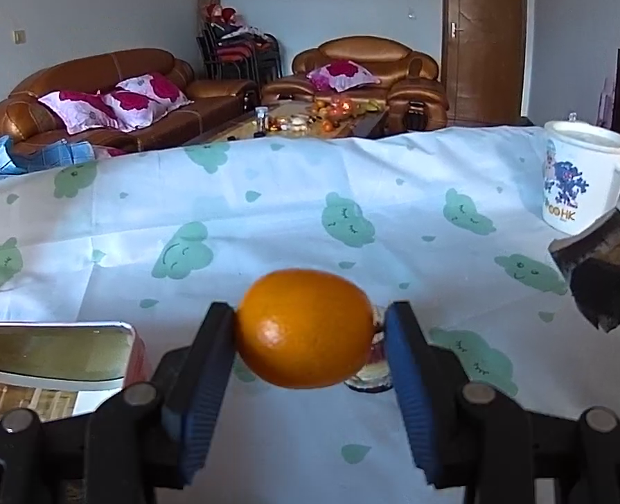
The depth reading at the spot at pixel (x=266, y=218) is 373 mm.
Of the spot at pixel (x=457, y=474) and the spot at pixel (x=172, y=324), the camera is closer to the spot at pixel (x=457, y=474).
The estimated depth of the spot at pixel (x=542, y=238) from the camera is 352 mm.
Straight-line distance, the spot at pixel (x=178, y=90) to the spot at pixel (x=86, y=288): 3041 mm.
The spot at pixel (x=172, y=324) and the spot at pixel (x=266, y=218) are 143 mm apart.
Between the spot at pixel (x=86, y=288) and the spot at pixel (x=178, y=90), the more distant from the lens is the spot at pixel (x=178, y=90).
